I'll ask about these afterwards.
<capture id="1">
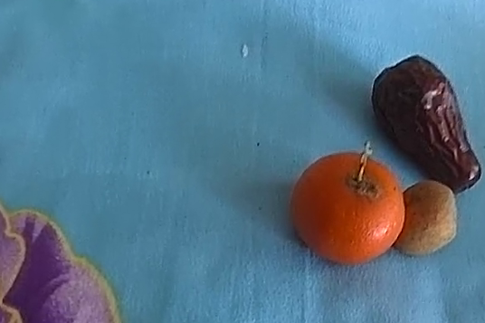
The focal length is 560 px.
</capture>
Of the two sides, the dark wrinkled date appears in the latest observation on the right.
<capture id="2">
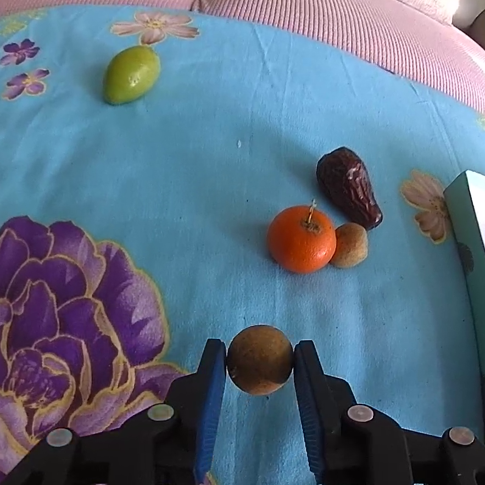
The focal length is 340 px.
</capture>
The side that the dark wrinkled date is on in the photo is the right.
